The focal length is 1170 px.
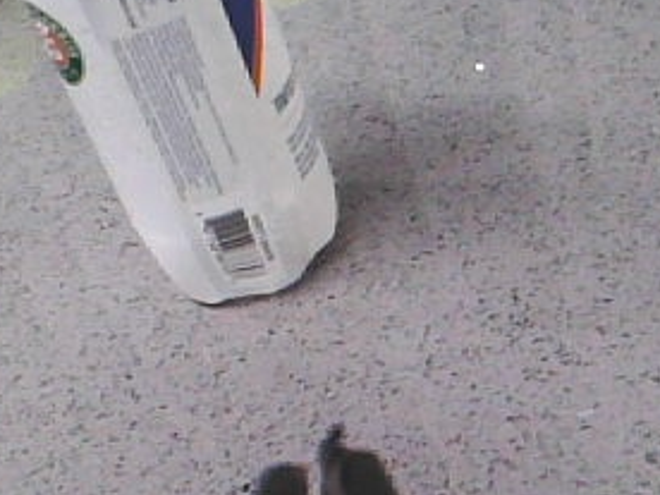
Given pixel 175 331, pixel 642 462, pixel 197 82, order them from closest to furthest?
pixel 642 462, pixel 197 82, pixel 175 331

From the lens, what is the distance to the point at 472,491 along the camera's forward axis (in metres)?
0.34

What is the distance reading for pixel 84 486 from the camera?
1.230 ft

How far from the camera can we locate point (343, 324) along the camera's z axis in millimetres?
401

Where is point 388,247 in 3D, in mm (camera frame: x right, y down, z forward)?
(21, 0, 424)

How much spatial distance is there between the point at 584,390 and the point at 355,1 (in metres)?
0.28

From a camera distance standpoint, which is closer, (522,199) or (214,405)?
(214,405)

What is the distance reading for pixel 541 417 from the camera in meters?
0.35

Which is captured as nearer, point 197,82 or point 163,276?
point 197,82

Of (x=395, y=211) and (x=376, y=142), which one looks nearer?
(x=395, y=211)

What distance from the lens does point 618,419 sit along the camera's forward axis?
0.34 metres

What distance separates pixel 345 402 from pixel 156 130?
0.341 feet

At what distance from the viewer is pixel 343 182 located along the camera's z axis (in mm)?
460

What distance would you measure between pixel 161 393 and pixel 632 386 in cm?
15.4

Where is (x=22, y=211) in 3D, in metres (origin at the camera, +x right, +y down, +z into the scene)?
(-0.133, -0.016, 0.505)

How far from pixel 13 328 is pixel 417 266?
15.6 cm

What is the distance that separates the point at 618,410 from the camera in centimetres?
34.4

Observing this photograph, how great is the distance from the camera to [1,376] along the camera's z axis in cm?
42.7

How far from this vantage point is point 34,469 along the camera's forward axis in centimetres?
38.7

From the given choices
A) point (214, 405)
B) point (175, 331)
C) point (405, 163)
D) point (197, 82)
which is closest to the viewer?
point (197, 82)

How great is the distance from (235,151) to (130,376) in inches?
3.66

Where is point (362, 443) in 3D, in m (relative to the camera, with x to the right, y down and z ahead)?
(0.010, 0.059, 0.359)

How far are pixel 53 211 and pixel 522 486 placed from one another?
0.830 feet
